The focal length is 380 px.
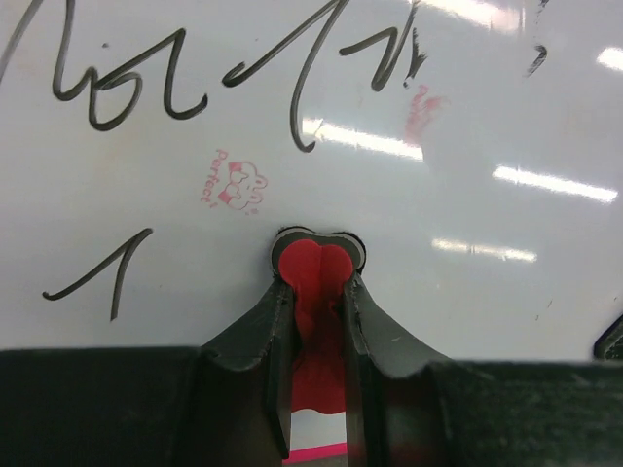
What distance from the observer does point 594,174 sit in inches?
6.16

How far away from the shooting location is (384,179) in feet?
0.474

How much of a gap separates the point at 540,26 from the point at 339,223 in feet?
0.332

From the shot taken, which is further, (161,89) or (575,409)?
(161,89)

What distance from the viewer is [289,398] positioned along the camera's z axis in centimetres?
11.7

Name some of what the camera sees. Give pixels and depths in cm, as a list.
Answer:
- red eraser [311, 263]: 13.2 cm

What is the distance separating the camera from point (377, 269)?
0.155 meters

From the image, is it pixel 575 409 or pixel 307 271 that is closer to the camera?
pixel 575 409

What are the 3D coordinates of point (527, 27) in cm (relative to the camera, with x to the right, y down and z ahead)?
(7.5, -7.4, 13.4)

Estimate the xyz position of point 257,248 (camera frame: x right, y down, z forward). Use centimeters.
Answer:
(-2.3, 0.6, 14.6)

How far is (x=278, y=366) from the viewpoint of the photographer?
90 millimetres

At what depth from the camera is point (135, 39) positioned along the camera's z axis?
0.396ft

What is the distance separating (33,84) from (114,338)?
9.5cm

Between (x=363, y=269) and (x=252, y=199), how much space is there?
5.2cm

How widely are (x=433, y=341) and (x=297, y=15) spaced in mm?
141

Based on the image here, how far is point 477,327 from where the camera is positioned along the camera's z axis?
171 millimetres

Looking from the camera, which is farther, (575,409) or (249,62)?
(249,62)

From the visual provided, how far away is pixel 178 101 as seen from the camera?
128 millimetres
